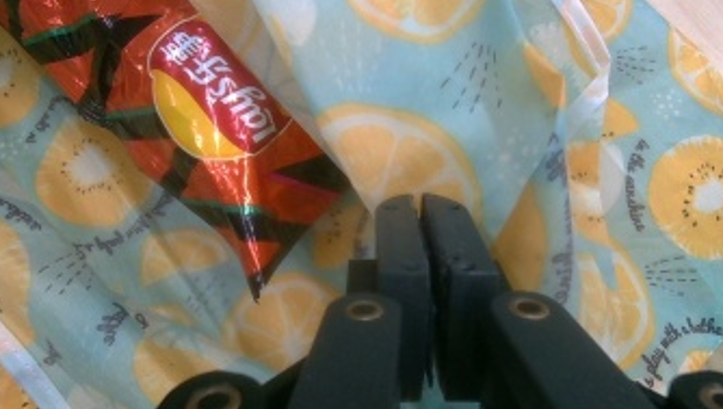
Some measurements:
Estimate the camera's range to the packet near (165,72). Report lengths in centimeters.
Answer:
13.9
Let me know the depth of the spot at (53,334). Report lengths in centimeters.
Answer:
15.9
In terms of depth, which comes first from the camera: the spot at (715,355) or the spot at (492,282)?
Answer:
spot at (492,282)
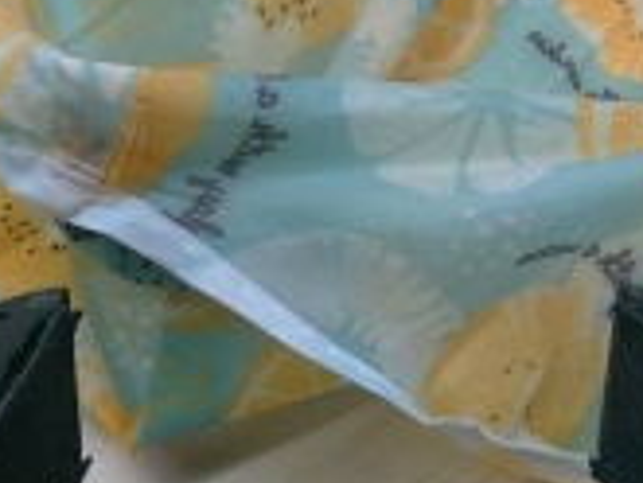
Estimate the camera's range to the spot at (68,99). Report lengths in centimeters.
Answer:
11.7
Let me know the depth of the spot at (75,212). Report lengths in centimeters.
Answer:
12.0
In terms of depth, which comes first from the camera: the spot at (528,395) or the spot at (605,44)?
Answer:
spot at (528,395)
